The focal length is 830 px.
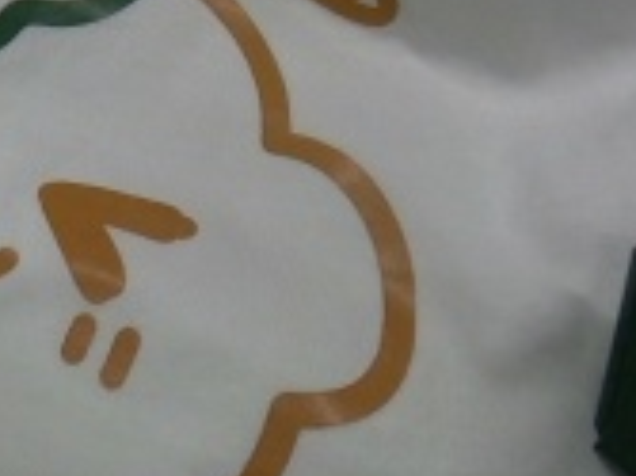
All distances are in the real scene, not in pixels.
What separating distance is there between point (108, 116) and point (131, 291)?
0.072 feet

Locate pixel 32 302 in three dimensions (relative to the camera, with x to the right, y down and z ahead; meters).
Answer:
(-0.030, 0.007, 0.082)

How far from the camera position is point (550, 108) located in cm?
10.3

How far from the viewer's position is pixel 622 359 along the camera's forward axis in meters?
0.087

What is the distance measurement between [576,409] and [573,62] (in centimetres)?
4.0

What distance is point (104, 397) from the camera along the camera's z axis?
0.081m

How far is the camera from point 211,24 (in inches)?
3.96

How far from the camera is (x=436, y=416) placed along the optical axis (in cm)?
8.7

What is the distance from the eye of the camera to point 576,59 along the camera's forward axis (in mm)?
104

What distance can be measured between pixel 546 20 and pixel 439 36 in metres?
0.012

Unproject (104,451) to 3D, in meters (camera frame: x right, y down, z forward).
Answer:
(-0.021, 0.021, 0.080)

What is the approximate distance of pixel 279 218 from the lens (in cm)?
9.4

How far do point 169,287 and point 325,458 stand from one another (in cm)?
2.3

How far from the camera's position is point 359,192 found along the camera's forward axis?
0.317 ft

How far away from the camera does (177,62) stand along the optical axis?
0.322ft

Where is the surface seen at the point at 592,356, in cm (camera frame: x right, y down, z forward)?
(2.7, 1.2, 9.2)

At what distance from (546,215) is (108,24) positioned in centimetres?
5.4
